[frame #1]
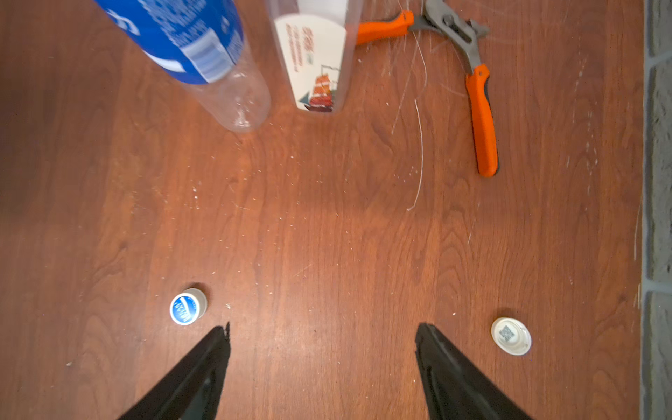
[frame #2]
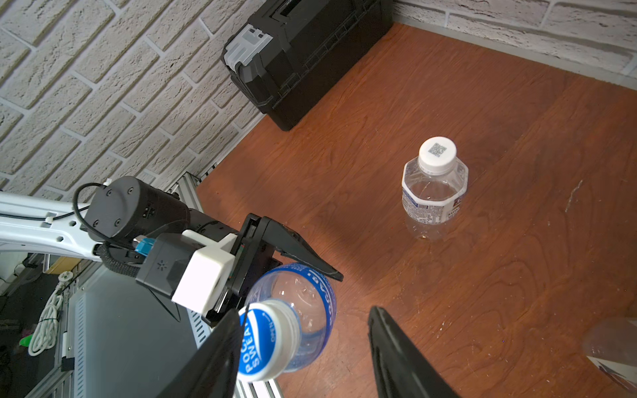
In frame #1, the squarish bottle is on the left.
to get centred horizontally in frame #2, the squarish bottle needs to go left.
